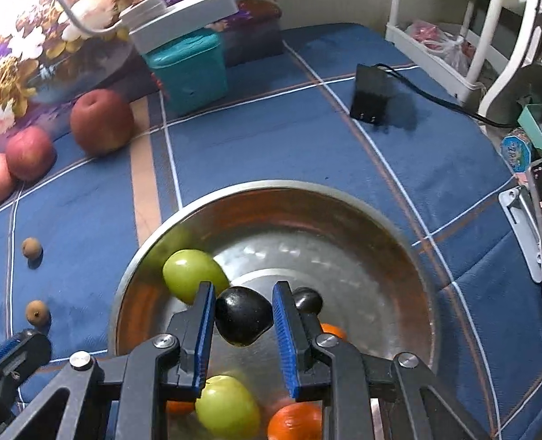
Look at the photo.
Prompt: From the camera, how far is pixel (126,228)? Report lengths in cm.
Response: Pixel (126,228) sits about 23.4 cm away.

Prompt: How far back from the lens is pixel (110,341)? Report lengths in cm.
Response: 16.0 cm from the camera.

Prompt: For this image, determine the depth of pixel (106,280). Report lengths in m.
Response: 0.212 m or so.

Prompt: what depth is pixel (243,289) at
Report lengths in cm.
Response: It's 12.6 cm away.

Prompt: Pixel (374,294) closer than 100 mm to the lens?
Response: no

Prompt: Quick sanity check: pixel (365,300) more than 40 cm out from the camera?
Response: no

